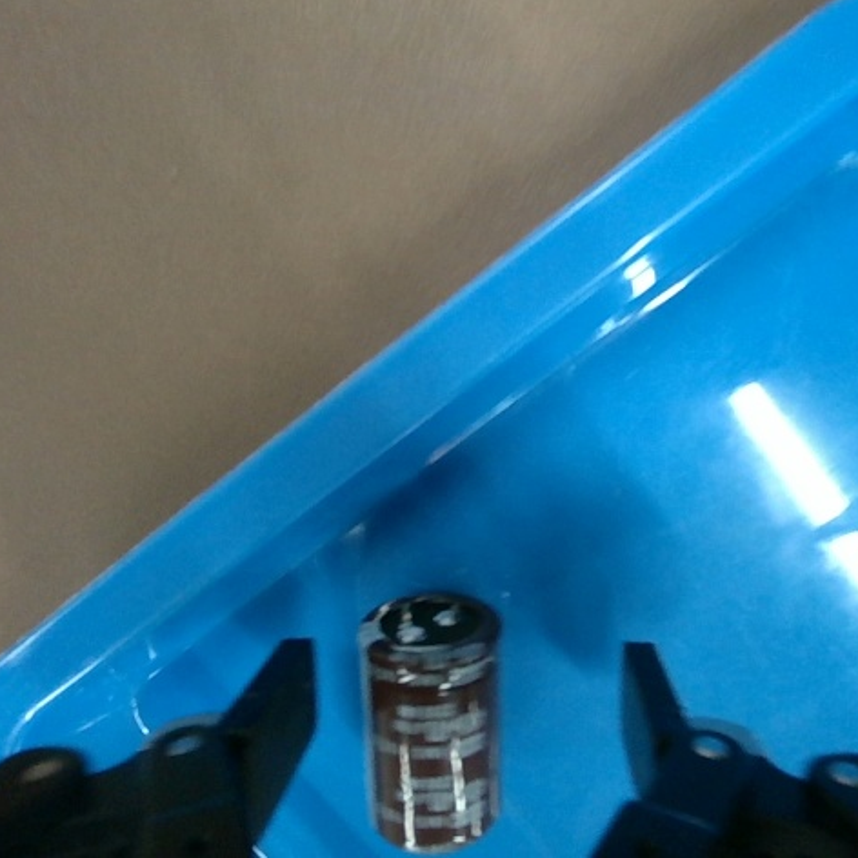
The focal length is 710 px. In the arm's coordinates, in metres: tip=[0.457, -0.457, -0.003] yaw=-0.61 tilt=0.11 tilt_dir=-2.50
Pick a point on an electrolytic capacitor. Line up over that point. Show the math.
Electrolytic capacitor: at (433, 720)
Where the gripper would land: (467, 695)
Gap right in the image ≈ -0.002 m
Gap up in the image ≈ 0.015 m (as if seen from straight overhead; perspective puts the point's pixel below the landing spot)
Image right, in the arm's axes = (cos(yaw), sin(yaw)) = (cos(-0.61), sin(-0.61)) = (0.820, -0.573)
Image up, in the arm's axes = (-sin(yaw), cos(yaw)) = (0.573, 0.820)
Move = gap right * image right + gap up * image up = -0.002 * (0.820, -0.573) + 0.015 * (0.573, 0.820) = (0.007, 0.013) m
Goal = tip + move = (0.457, -0.457) + (0.007, 0.013) = (0.464, -0.444) m
Length of the move = sqrt(0.007^2 + 0.013^2) = 0.015 m
Lined up already (within 0.02 m)? 0.015 < 0.02, so yes
